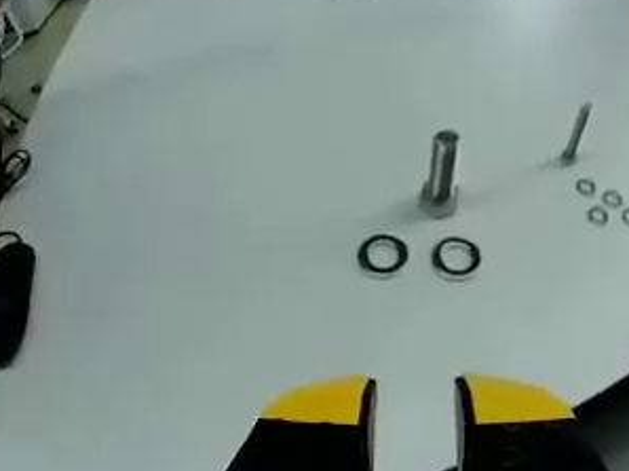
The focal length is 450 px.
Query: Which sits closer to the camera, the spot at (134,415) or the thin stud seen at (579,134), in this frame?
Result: the spot at (134,415)
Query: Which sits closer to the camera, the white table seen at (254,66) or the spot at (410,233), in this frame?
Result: the spot at (410,233)
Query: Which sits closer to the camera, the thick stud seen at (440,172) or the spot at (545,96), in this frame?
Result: the thick stud seen at (440,172)
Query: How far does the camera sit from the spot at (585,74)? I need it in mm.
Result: 431 mm
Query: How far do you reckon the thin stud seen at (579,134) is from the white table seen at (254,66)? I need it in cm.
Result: 36.3 cm
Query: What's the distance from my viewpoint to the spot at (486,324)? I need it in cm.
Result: 27.6 cm
